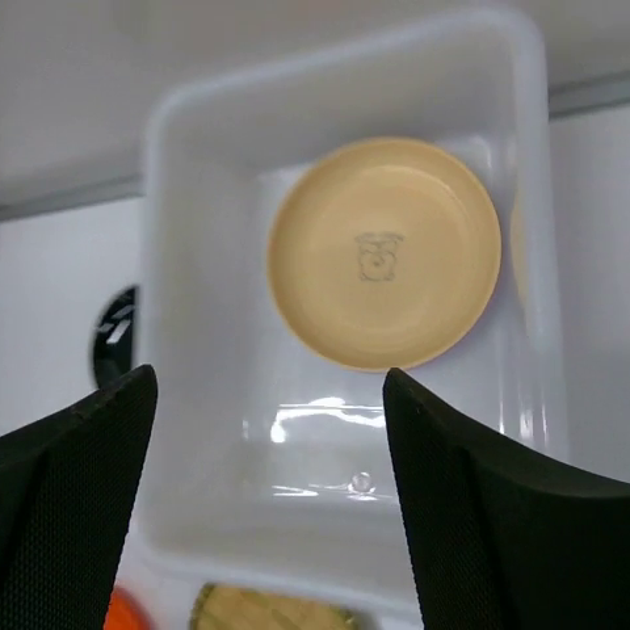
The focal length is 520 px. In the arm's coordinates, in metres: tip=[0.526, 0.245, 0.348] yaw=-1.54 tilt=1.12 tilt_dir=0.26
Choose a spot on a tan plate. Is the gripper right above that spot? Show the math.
Tan plate: pixel (386, 242)
Spot straight below the gripper: (449, 400)
Error right in the picture ≈ -0.044 m
Error up in the picture ≈ 0.138 m
Picture right, in the arm's axes = (cos(yaw), sin(yaw)) = (cos(-1.54), sin(-1.54)) = (0.031, -1.000)
Picture up, in the arm's axes = (-sin(yaw), cos(yaw)) = (1.000, 0.031)
Move = error right × picture right + error up × picture up = -0.044 × (0.031, -1.000) + 0.138 × (1.000, 0.031) = (0.137, 0.048) m
New position = tip + move = (0.526, 0.245) + (0.137, 0.048) = (0.663, 0.293) m
Distance to move = √(0.137² + 0.048²) = 0.145 m
Lined up (within 0.02 m)? 0.145 ≥ 0.02, so no
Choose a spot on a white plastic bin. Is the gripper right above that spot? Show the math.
White plastic bin: pixel (267, 486)
Spot straight below the gripper: (449, 400)
Error right in the picture ≈ -0.171 m
Error up in the picture ≈ -0.078 m
Picture right, in the arm's axes = (cos(yaw), sin(yaw)) = (cos(-1.54), sin(-1.54)) = (0.031, -1.000)
Picture up, in the arm's axes = (-sin(yaw), cos(yaw)) = (1.000, 0.031)
Move = error right × picture right + error up × picture up = -0.171 × (0.031, -1.000) + (-0.078) × (1.000, 0.031) = (-0.083, 0.169) m
New position = tip + move = (0.526, 0.245) + (-0.083, 0.169) = (0.443, 0.414) m
Distance to move = √((-0.083)² + 0.169²) = 0.188 m
Lined up (within 0.02 m)? 0.188 ≥ 0.02, so no
